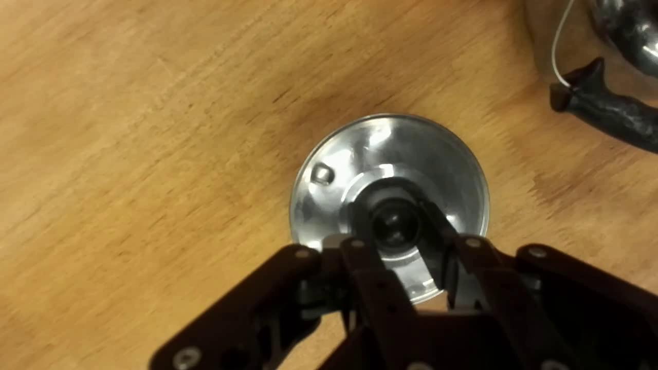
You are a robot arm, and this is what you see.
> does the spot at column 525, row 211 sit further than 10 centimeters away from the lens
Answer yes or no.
Yes
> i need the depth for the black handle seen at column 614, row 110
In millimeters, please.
135 millimeters
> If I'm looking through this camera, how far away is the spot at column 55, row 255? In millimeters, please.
211 millimeters
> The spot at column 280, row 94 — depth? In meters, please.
0.20 meters
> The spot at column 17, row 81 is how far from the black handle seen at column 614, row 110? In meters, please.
0.27 meters
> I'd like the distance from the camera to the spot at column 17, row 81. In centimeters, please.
20 centimeters
